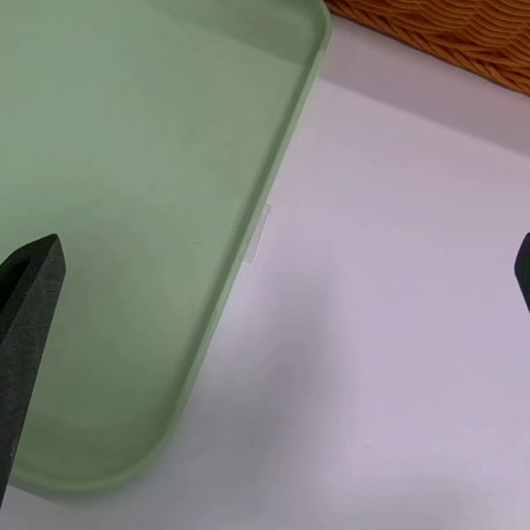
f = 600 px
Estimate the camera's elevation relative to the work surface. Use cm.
roughly 22.0 cm

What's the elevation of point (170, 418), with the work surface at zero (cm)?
roughly 0.0 cm

